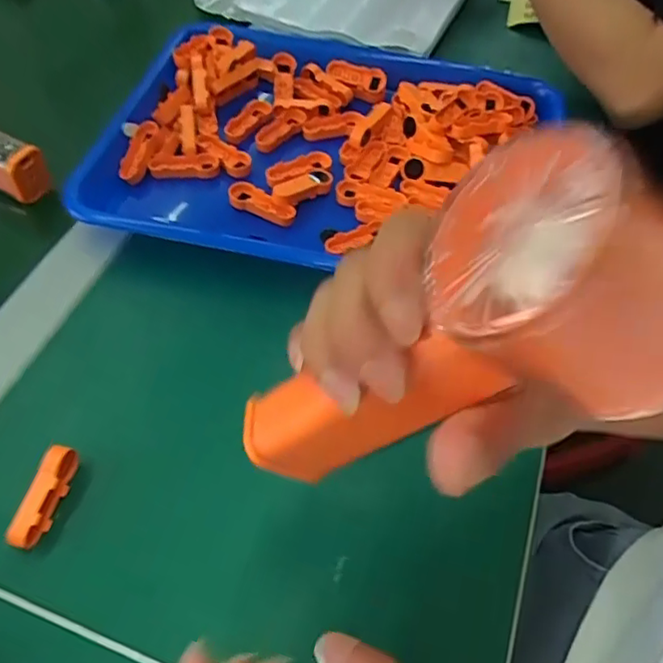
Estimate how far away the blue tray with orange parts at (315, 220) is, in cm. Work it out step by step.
Opposite edges: (63, 198), (564, 104)
True size ≈ 37.3 cm
Apparent size = √((564 - 63)² + (198 - 104)²) = 510 px
Focal length ≈ 590 px
Depth = focal length × true size / apparent size = 590 × 37.3 / 510 = 43.2 cm
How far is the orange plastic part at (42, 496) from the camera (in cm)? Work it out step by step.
Opposite edges: (69, 447), (17, 548)
True size ≈ 5.7 cm
Apparent size = √((69 - 17)² + (548 - 447)²) = 114 px
Depth = focal length × true size / apparent size = 590 × 5.7 / 114 = 29.5 cm
